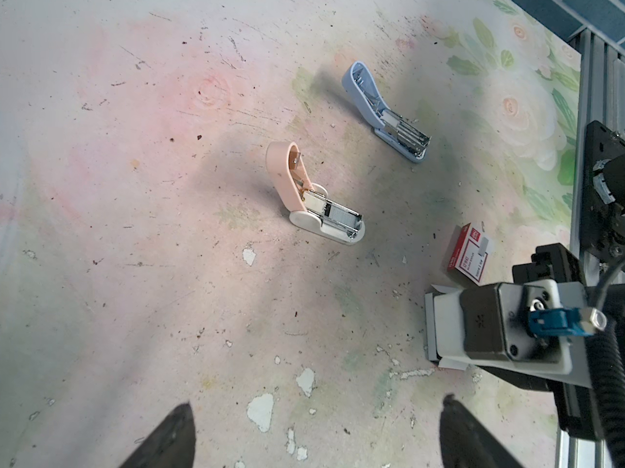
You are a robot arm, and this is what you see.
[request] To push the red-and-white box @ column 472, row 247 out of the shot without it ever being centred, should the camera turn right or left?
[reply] left
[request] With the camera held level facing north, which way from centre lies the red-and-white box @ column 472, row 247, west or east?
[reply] east
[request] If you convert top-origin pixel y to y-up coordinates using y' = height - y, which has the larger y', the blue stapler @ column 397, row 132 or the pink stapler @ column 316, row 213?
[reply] the blue stapler
